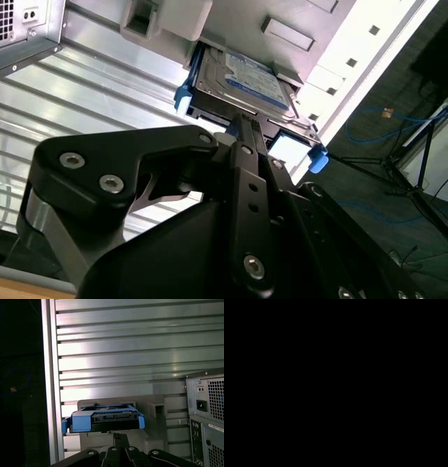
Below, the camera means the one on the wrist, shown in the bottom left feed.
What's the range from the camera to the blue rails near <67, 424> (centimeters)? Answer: About 18.9 cm.
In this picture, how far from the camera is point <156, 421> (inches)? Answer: About 13.6 in.
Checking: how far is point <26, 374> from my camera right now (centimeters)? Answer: About 115.9 cm.
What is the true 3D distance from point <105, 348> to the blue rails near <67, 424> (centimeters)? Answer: About 22.8 cm.
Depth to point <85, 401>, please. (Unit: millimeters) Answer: About 348 mm.
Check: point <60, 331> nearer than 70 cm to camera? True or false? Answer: True.
